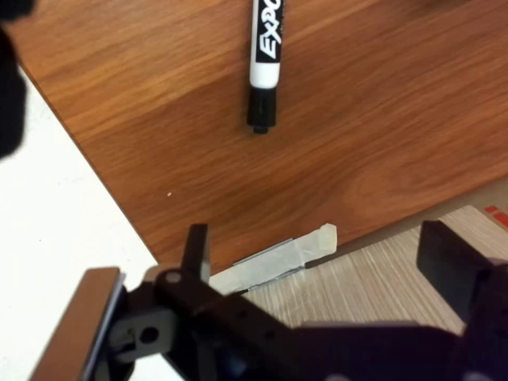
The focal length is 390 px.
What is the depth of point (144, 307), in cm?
10.8
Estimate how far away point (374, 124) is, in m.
0.251
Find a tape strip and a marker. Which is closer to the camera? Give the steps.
Tape strip: at (275, 261), depth ≈ 28.7 cm
Marker: at (267, 52), depth ≈ 21.1 cm
Compare the depths: 21.1 < 28.7
Closer: marker
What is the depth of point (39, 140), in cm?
97.8
